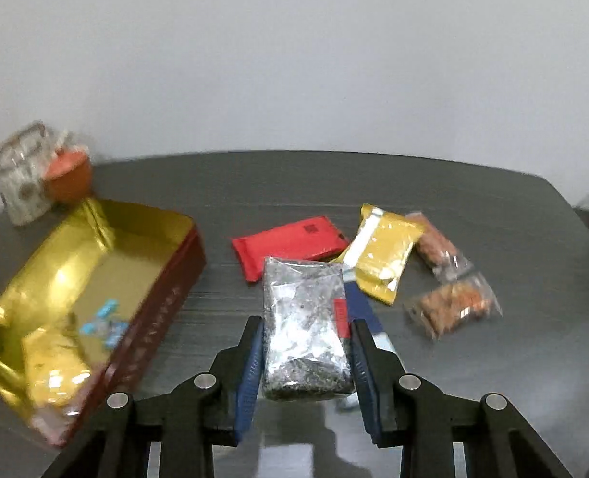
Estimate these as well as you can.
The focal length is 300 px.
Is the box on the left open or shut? Open
Find the depth of the open box near (161, 307). [cm] Answer in a sentence. The depth is 22.3 centimetres.
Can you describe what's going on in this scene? A black two-fingered gripper is positioned around a clear packet with dark, speckled contents above a dark table. Several other small packets lie behind it, including red, yellow and clear ones. A box with a shiny gold interior sits on the left, with a small orange pot near the pale wall.
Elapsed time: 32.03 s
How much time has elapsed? 32.03 s
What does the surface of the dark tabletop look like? It has a streaky, wood-grain-like texture.
Depth estimate for point (251, 246), please. [cm] Tell me briefly. Maybe 30.2 centimetres.
